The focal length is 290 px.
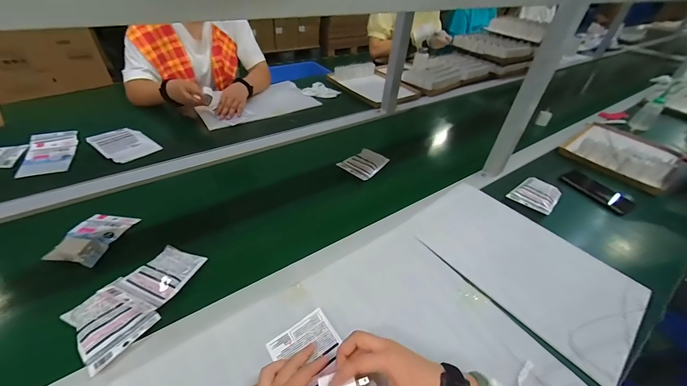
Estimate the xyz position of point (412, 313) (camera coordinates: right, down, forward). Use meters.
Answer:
(0.117, 0.204, 0.497)

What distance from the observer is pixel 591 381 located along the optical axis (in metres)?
0.428

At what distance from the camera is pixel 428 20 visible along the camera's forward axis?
5.289 feet

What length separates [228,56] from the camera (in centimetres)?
111.1

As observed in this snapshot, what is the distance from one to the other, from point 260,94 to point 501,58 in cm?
110.1

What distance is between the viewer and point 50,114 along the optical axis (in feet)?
3.186

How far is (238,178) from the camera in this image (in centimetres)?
82.9

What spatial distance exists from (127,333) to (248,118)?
705mm

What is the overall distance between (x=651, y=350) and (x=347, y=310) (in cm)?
122.3

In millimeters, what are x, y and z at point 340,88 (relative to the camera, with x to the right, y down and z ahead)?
(-12, -424, 1186)

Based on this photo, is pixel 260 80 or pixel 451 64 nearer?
pixel 260 80

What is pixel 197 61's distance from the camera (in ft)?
3.487

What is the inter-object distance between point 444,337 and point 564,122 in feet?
3.321

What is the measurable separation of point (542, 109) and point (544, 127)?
7.0cm

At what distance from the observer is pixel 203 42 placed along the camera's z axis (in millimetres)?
1058

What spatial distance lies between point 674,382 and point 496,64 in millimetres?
1417

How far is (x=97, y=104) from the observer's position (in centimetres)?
105.3

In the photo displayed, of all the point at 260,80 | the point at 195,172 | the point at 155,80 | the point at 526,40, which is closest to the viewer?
the point at 195,172

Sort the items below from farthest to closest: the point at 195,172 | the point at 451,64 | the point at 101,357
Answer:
the point at 451,64
the point at 195,172
the point at 101,357

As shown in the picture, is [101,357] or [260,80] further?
[260,80]

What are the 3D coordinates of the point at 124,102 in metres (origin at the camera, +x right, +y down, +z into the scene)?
(-0.806, -0.333, 1.077)

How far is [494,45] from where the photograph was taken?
55.90 inches
